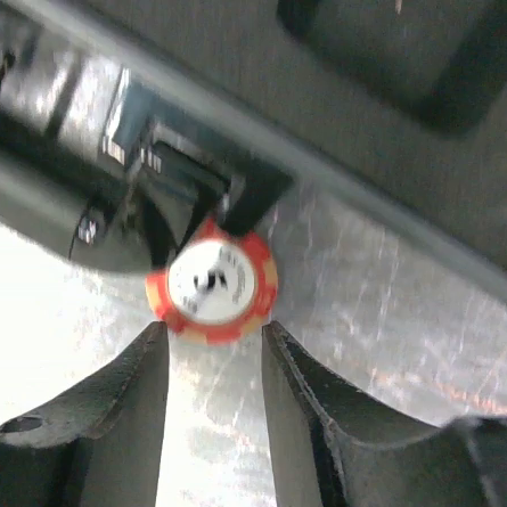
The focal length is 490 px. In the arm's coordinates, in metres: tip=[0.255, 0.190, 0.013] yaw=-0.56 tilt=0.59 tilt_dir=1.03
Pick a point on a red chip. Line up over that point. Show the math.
Red chip: at (213, 291)
Where the gripper would land: (214, 327)
Error right in the picture ≈ 0.000 m
Error up in the picture ≈ 0.012 m
Picture right, in the arm's axes = (cos(yaw), sin(yaw)) = (cos(-0.56), sin(-0.56)) = (0.847, -0.531)
Picture up, in the arm's axes = (-sin(yaw), cos(yaw)) = (0.531, 0.847)
Move = error right × picture right + error up × picture up = 0.000 × (0.847, -0.531) + 0.012 × (0.531, 0.847) = (0.006, 0.010) m
Target = tip + move = (0.255, 0.190) + (0.006, 0.010) = (0.261, 0.200) m
Distance to move = √(0.006² + 0.010²) = 0.012 m
Lined up to begin with (within 0.02 m)? 0.012 < 0.02, so yes
